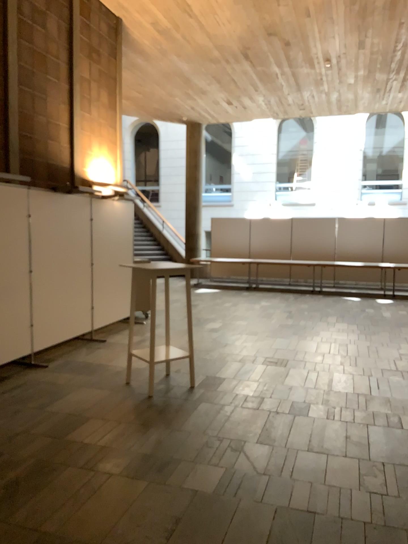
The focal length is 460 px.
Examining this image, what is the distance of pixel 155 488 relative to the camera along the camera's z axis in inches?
104

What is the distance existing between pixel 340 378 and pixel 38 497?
302 centimetres

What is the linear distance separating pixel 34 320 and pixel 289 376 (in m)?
2.79

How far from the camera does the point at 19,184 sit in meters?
4.80

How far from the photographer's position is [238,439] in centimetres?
326

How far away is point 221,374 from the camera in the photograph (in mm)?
4645

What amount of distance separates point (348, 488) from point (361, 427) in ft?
3.01

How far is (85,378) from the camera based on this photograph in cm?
449

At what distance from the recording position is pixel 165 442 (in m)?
3.21

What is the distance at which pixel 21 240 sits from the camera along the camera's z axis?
4805 mm

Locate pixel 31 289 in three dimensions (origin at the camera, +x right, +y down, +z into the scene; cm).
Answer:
(-185, 25, 494)

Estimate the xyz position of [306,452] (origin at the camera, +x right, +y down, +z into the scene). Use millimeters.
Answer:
(696, 1262, 3088)

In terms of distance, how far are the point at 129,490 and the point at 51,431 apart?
1.02 meters

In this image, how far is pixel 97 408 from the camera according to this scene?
3.79m

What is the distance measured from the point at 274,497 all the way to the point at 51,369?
2.93 metres

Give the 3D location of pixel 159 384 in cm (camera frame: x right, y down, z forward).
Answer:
(-42, 114, 438)

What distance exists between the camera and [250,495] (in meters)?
2.59
